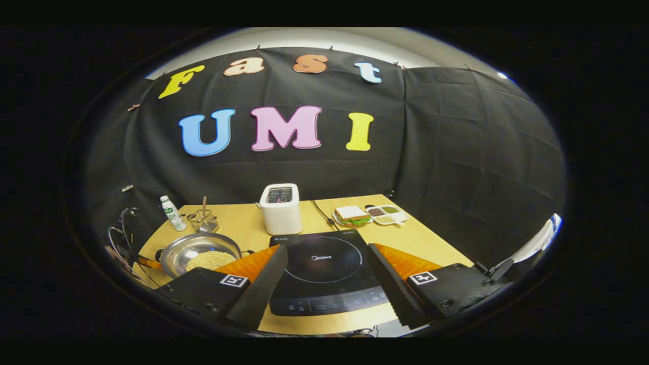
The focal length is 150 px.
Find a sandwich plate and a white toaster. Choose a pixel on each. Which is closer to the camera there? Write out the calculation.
Sandwich plate: pixel (352, 215), depth ≈ 57.3 cm
White toaster: pixel (281, 208), depth ≈ 44.1 cm
Comparison: 44.1 < 57.3
Answer: white toaster
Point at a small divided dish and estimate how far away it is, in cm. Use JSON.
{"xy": [386, 214], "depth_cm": 64.1}
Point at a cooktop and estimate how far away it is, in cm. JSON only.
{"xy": [324, 266], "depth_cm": 32.9}
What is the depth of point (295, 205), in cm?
46.0
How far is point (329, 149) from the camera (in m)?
0.85
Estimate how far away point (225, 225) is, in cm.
58.1
